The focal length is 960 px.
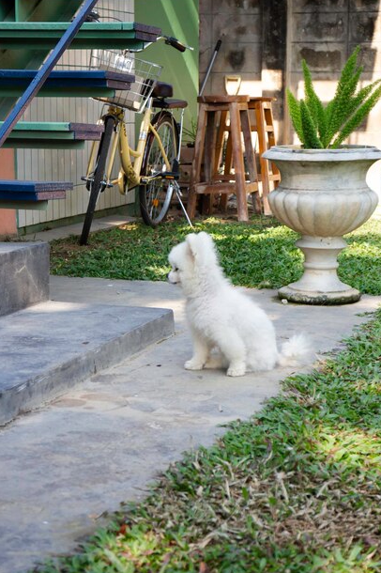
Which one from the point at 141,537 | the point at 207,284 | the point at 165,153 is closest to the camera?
the point at 141,537

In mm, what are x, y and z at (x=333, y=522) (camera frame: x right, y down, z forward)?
(400, 659, 2695)

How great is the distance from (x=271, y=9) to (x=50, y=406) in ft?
26.1

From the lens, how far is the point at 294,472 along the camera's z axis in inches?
119

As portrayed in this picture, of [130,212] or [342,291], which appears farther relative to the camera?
[130,212]

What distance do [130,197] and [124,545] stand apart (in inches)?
301

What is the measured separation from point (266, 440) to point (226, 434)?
0.51ft

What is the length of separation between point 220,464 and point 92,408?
828 millimetres

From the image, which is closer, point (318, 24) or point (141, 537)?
point (141, 537)

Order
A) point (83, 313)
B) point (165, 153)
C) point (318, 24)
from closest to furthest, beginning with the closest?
point (83, 313)
point (165, 153)
point (318, 24)

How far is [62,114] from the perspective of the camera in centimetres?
837

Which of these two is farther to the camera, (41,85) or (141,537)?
(41,85)

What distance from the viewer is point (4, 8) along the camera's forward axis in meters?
6.02

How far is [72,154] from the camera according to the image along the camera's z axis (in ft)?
28.3

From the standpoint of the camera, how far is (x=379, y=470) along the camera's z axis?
3.08 m

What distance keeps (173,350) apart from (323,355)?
0.72 m

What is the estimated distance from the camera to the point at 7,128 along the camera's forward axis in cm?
485

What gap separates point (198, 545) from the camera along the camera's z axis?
8.32 feet

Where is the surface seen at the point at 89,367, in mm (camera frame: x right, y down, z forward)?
(-433, 348, 4142)

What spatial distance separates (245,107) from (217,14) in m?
2.19

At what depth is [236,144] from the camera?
927cm

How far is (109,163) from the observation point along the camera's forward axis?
25.9ft

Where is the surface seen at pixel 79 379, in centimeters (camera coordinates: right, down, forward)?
(-47, 39, 406)
